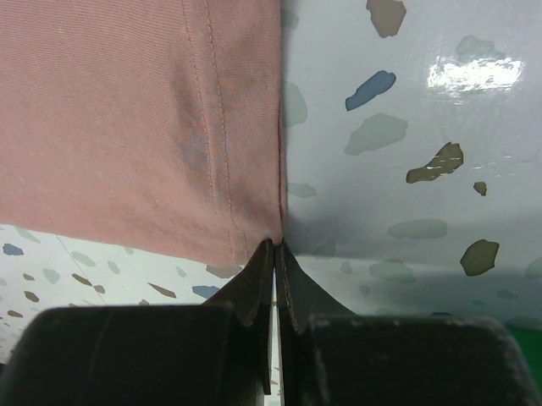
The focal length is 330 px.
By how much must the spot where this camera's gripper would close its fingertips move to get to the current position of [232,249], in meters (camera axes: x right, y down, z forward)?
(-0.020, 0.002, 0.009)

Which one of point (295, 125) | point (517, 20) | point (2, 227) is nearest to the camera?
point (517, 20)

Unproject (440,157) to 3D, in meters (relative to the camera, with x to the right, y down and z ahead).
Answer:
(0.052, -0.016, 0.106)

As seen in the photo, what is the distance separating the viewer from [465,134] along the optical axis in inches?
3.93

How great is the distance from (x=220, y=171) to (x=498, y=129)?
9.3 cm

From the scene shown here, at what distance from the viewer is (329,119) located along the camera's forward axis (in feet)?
0.35

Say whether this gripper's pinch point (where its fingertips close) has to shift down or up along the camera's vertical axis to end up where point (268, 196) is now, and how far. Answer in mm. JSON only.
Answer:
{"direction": "up", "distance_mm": 22}

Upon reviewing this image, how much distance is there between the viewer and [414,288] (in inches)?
5.82

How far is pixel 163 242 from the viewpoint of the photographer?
0.548ft

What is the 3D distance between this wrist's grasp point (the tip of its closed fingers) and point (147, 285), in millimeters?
97

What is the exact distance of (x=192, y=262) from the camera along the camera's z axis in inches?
6.88

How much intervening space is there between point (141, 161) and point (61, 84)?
3.9 centimetres

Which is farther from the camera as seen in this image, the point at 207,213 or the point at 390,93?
the point at 207,213

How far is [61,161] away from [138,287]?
3.56 inches

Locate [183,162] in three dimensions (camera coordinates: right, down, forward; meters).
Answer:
(-0.037, -0.018, 0.130)

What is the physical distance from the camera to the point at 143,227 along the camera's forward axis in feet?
0.54

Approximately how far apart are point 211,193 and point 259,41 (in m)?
0.06

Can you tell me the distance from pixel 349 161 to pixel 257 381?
0.08 m

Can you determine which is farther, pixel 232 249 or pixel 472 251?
pixel 232 249

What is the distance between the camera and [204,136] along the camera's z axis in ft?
0.40

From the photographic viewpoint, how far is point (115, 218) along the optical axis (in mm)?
165

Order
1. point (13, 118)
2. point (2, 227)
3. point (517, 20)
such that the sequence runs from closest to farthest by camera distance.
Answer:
point (517, 20) → point (13, 118) → point (2, 227)

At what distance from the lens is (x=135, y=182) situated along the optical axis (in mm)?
145

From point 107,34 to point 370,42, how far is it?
8.3 centimetres

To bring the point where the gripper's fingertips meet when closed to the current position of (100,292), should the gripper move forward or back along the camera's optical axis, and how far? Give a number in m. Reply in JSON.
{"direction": "forward", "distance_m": 0.072}

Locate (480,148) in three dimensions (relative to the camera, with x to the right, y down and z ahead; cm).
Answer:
(6.2, -1.8, 10.1)

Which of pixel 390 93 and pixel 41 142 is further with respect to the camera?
pixel 41 142
